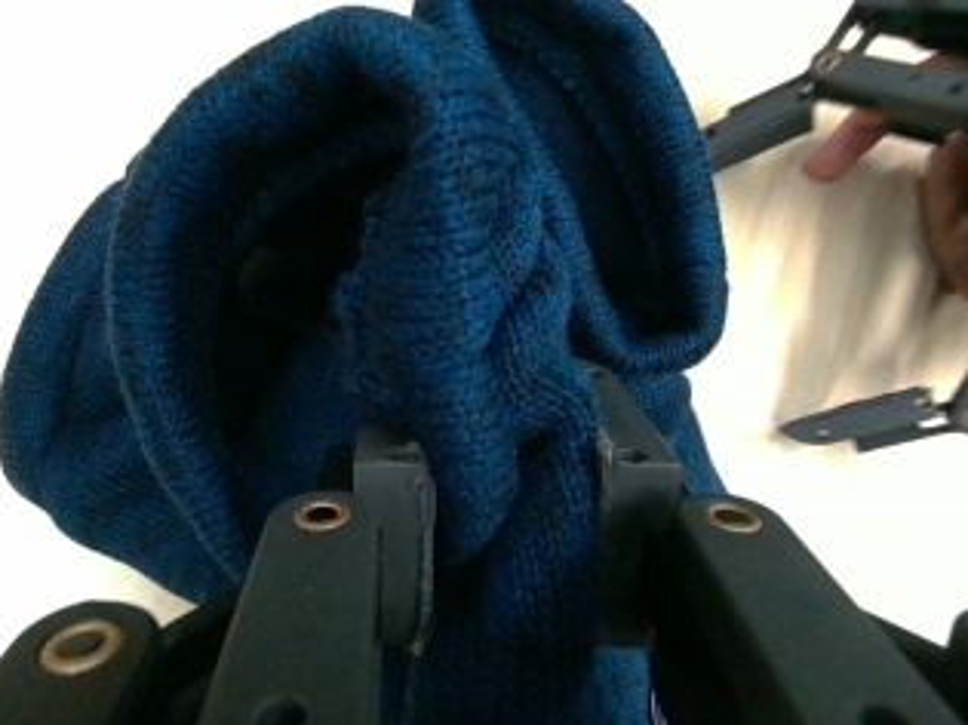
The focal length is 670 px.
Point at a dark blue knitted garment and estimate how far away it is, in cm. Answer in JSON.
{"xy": [401, 222], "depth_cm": 7.7}
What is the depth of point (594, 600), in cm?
7.8
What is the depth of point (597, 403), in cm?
8.9
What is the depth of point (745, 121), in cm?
21.0
